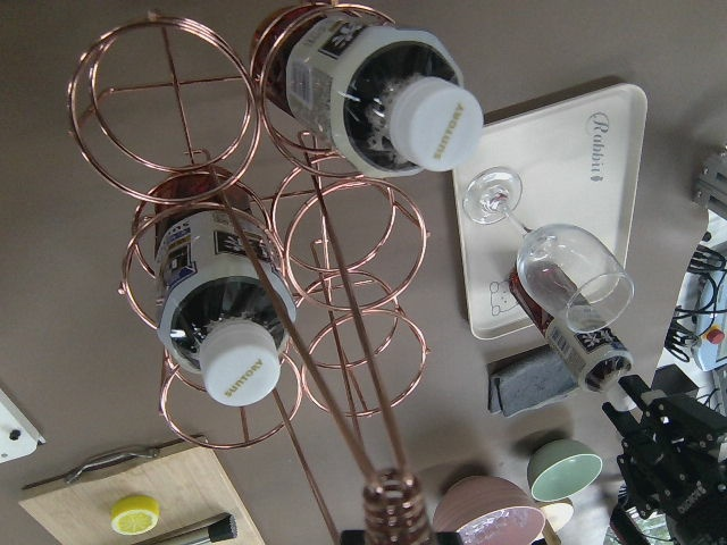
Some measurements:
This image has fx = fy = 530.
> Pick the nearer of the surface at (55, 216) and the surface at (394, 182).
(A) the surface at (394, 182)
(B) the surface at (55, 216)
(B)
> Quick one: the surface at (667, 380) nearer the lens than the surface at (332, 35)?
(A) No
(B) Yes
(A)
> Tell me the distance between the camera and the surface at (511, 34).
(A) 24.9 cm
(B) 48.8 cm
(C) 6.4 cm
(D) 12.7 cm
(B)
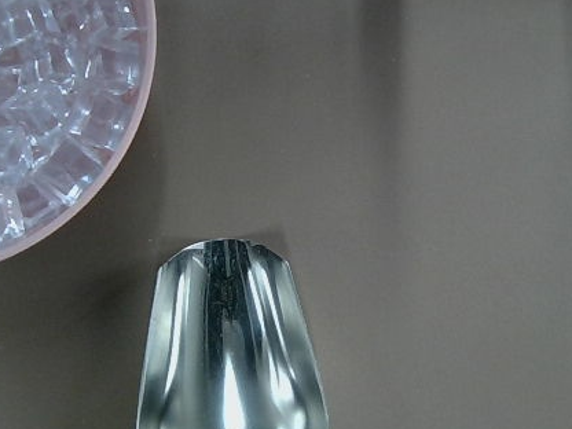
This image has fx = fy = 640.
> Tell me the distance between the camera and the surface at (112, 373).
(A) 35.7 cm
(B) 53.1 cm
(A)
